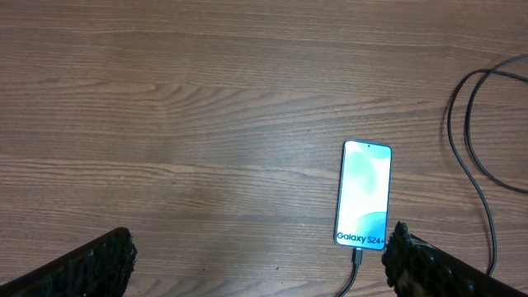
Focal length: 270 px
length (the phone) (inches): 6.1
